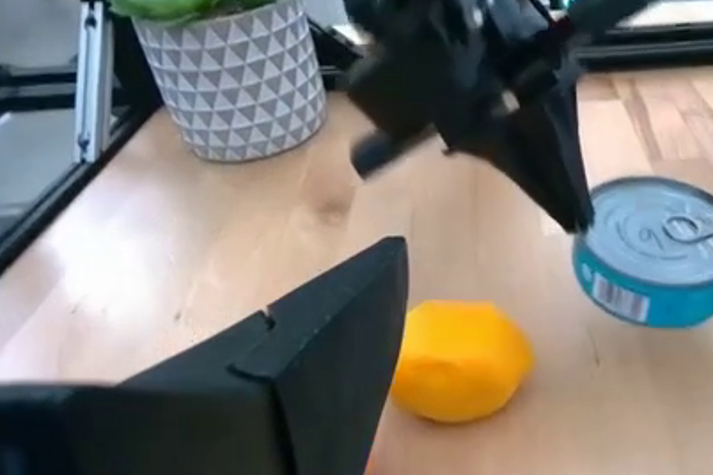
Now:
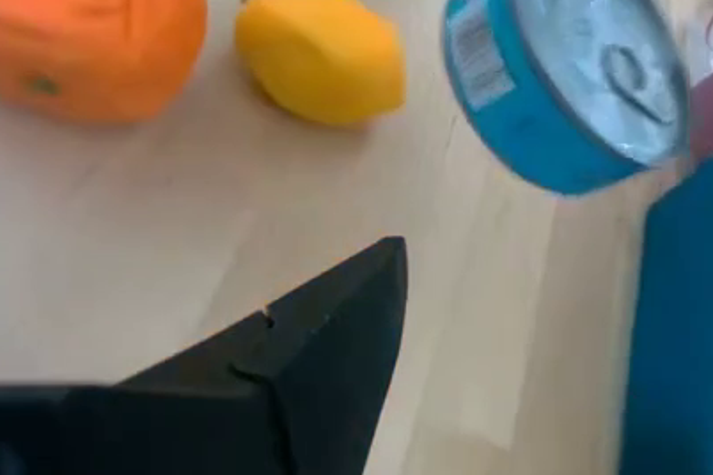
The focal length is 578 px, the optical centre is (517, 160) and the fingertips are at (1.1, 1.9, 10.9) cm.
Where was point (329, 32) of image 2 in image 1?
[445, 346]
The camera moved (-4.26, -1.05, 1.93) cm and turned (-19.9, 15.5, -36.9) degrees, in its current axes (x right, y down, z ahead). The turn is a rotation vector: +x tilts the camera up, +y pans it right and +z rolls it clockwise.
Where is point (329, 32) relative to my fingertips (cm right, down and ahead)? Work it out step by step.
In image 1: (445, 346)
Lens distortion: small
With the camera's turn undone = (445, 346) rotated by (19.9, -15.5, 36.9) degrees = (249, 23)
Shift in x = 249 - 329 = -80 px
Pixels from centre = 249 - 517 = -268 px
Depth = (focal length * move right - pixels from centre * move ahead) / shift = (578 * (-4.26) - (-268) * 1.93) / (-80) = (-2462.28 - (-517.24)) / (-80) = -1945.04 / (-80) = 24.3 cm
Right of the camera = (x - centre x) * depth / focal length = (329 - 517) * 24.3 / 578 = -7.9 cm
Down from the camera = (y - centre y) * depth / focal length = (32 - 160) * 24.3 / 578 = -5.4 cm
From the fingertips = (right, down, depth) - fingertips = (-7.9, -5.4, 24.3) - (1.1, 1.9, 10.9) = (-9.0, -7.3, 13.4) cm
Would closing now pinch that exact spot? no
